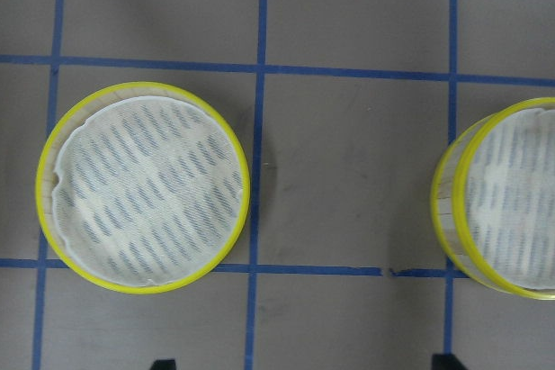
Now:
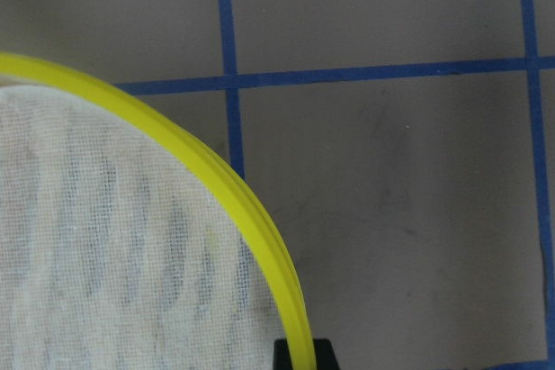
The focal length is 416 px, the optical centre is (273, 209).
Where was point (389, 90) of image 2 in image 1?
[359, 84]
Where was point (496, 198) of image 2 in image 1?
[421, 161]
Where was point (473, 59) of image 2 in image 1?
[415, 71]
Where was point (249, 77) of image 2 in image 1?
[272, 67]
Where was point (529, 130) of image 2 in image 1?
[447, 120]
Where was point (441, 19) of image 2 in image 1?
[397, 44]
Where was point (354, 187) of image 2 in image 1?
[331, 143]
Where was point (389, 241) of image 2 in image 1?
[350, 180]
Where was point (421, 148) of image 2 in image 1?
[376, 123]
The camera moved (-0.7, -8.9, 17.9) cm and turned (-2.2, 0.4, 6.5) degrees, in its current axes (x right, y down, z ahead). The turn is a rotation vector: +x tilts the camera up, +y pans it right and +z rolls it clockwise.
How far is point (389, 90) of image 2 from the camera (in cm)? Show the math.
In image 1: (359, 84)
Lens distortion: small
Without the rotation = (359, 84) rotated by (2.2, -0.4, -6.5) degrees = (341, 58)
Disparity in x = 341 - 389 = -48 px
Pixels from centre = 341 - 273 = 68 px
Depth = (focal length * move right - pixels from centre * move ahead) / disparity = (416 * (-0.7) - 68 * 17.9) / (-48) = (-291.2 - 1217.2) / (-48) = -1508.4 / (-48) = 31.4 cm
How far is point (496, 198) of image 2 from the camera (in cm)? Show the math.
In image 1: (421, 161)
Lens distortion: small
Without the rotation = (421, 161) rotated by (2.2, -0.4, -6.5) degrees = (411, 129)
Disparity in x = 411 - 496 = -85 px
Pixels from centre = 411 - 273 = 138 px
Depth = (focal length * move right - pixels from centre * move ahead) / disparity = (416 * (-0.7) - 138 * 17.9) / (-85) = (-291.2 - 2470.2) / (-85) = -2761.4 / (-85) = 32.5 cm
